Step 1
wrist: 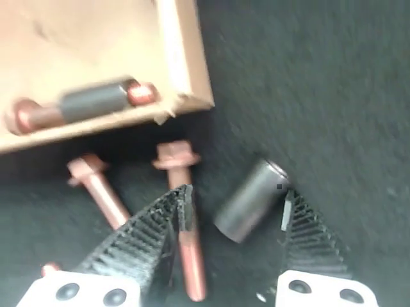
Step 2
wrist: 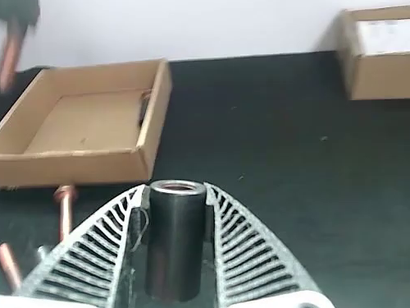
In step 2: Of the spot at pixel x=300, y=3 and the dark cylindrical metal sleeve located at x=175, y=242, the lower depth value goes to the dark cylindrical metal sleeve located at x=175, y=242.
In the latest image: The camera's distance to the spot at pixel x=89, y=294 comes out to 8 cm.
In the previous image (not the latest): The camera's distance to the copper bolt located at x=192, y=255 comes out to 13 cm.
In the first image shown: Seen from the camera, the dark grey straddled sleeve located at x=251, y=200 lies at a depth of 12 cm.
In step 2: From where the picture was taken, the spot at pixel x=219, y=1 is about 46 cm away.
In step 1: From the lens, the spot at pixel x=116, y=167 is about 16 cm away.
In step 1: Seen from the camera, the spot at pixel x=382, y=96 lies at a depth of 12 cm.
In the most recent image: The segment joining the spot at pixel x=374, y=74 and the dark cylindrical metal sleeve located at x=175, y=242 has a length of 34 cm.
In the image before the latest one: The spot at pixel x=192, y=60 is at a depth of 11 cm.
